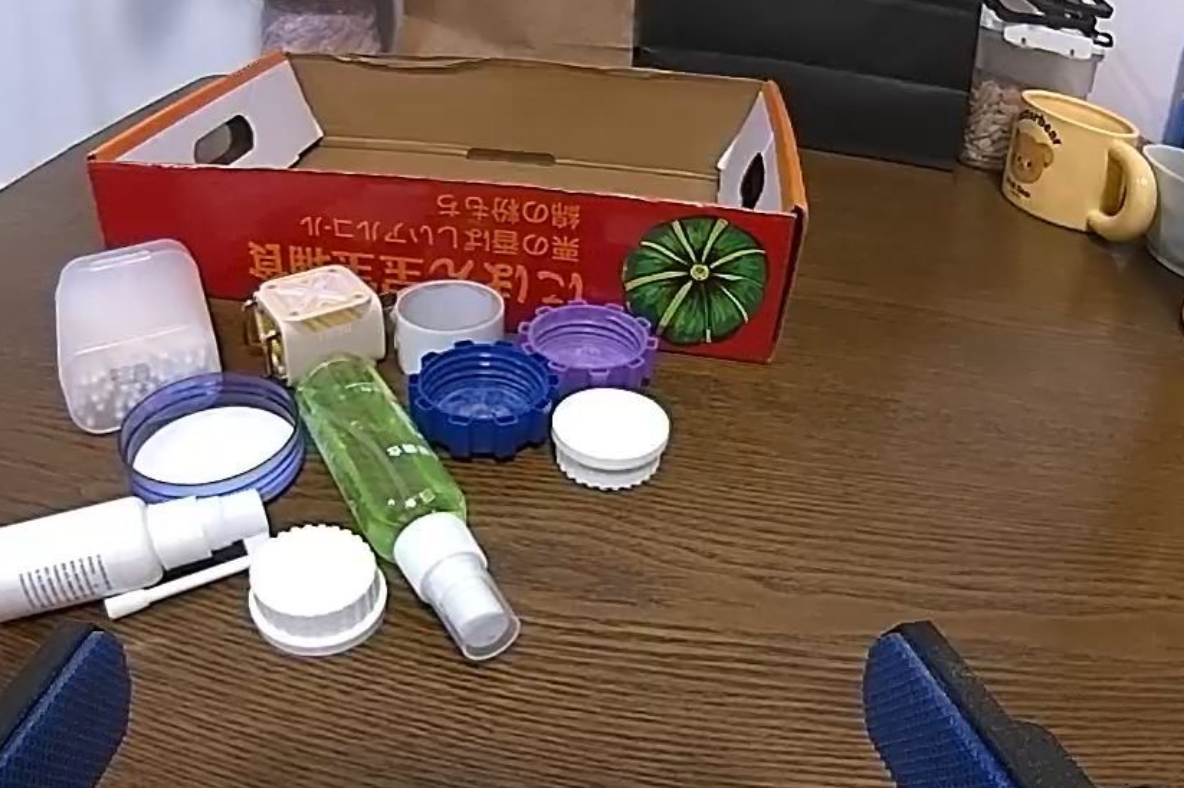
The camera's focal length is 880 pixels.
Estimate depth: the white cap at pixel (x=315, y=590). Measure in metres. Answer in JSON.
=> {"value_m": 0.238}
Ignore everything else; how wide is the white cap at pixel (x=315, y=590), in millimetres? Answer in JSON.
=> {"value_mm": 40}
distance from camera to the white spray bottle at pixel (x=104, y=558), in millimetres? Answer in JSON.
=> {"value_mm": 237}
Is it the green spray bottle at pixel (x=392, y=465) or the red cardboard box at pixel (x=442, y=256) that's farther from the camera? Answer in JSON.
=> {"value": "red cardboard box"}
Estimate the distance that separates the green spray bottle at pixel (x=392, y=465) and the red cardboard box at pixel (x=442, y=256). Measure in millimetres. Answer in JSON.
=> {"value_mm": 129}
